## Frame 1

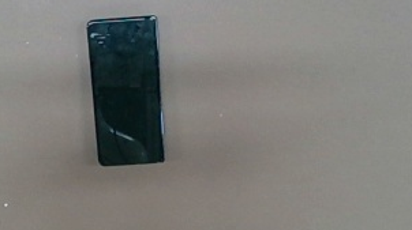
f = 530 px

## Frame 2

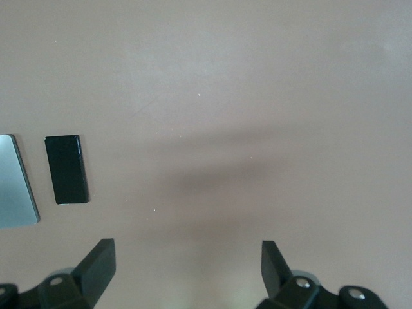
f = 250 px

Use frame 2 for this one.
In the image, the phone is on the left.
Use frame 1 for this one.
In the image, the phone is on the left.
